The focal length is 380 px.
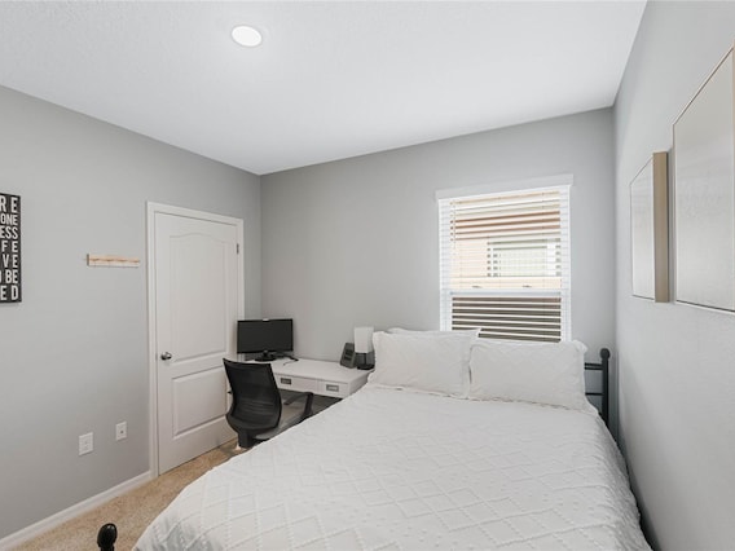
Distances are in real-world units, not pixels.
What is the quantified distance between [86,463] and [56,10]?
8.49 feet

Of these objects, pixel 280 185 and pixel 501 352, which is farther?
pixel 280 185

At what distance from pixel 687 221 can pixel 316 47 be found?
5.50 feet

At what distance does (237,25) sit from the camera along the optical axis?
1661 millimetres

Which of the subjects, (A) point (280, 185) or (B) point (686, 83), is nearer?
(B) point (686, 83)

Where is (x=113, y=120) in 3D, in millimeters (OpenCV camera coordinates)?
(-1783, -1083, 2626)

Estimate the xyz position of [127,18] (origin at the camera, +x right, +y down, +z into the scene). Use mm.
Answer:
(-1035, -1107, 1615)

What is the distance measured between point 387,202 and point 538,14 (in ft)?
6.05

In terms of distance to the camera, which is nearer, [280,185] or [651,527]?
[651,527]

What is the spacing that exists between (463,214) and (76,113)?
2.82 meters

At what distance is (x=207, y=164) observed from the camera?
3429mm

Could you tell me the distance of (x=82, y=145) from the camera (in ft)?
8.23

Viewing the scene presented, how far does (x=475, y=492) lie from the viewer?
1.38 m

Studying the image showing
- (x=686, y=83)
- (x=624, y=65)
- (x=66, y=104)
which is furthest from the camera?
(x=66, y=104)

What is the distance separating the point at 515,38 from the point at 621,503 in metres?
2.03

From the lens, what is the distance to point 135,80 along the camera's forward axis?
2.10 meters

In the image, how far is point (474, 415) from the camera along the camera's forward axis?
213 cm

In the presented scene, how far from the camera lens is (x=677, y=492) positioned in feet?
3.86

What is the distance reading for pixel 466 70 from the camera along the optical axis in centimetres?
204

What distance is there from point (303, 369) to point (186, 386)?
983 millimetres

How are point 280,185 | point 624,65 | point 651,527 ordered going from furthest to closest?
point 280,185, point 624,65, point 651,527

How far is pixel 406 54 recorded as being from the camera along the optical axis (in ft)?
6.21

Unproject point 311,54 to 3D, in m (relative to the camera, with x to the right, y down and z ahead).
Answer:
(-0.28, -1.10, 1.88)
